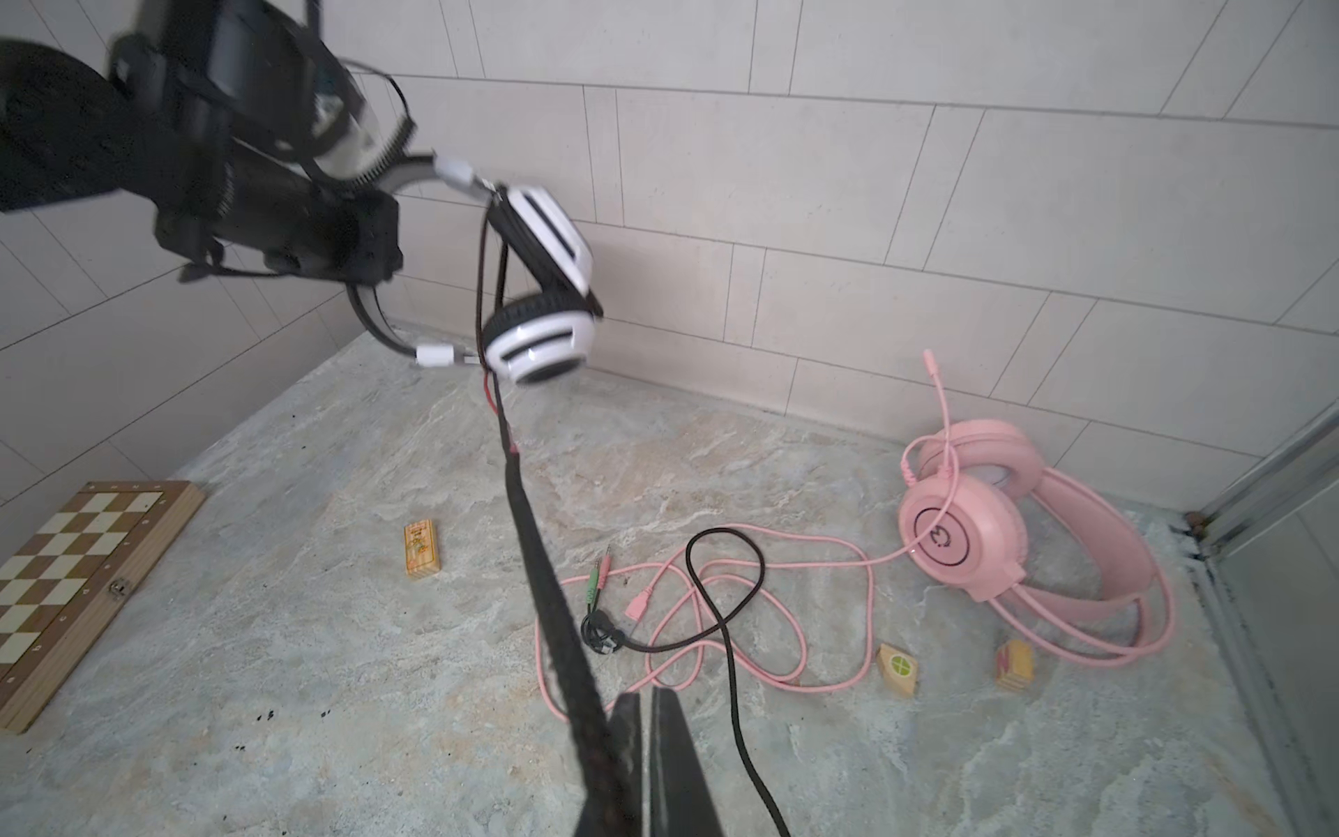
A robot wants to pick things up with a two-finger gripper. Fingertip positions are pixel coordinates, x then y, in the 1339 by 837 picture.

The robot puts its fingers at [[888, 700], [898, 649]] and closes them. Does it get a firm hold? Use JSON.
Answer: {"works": true}

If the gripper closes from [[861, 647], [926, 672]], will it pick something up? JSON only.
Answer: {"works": true}

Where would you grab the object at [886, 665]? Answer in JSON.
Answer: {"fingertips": [[862, 645], [923, 704]]}

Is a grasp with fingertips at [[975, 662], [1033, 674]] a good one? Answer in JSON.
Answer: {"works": true}

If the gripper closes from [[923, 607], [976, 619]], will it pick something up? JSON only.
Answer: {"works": false, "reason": "misses"}

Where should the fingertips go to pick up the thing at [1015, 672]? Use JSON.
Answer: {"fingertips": [[974, 654], [1036, 677]]}

